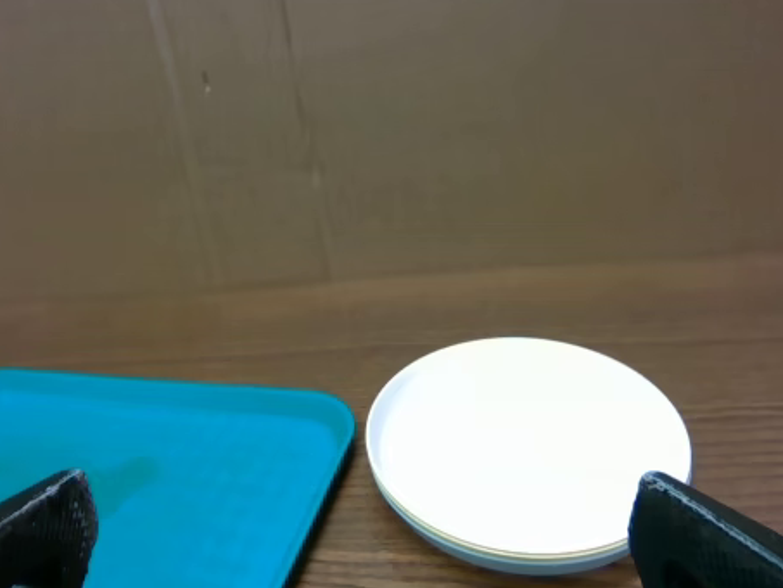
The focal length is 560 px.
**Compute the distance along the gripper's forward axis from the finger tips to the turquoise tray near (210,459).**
23.6 cm

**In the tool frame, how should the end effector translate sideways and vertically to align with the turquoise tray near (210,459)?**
Left by 10.6 cm, down by 19.5 cm

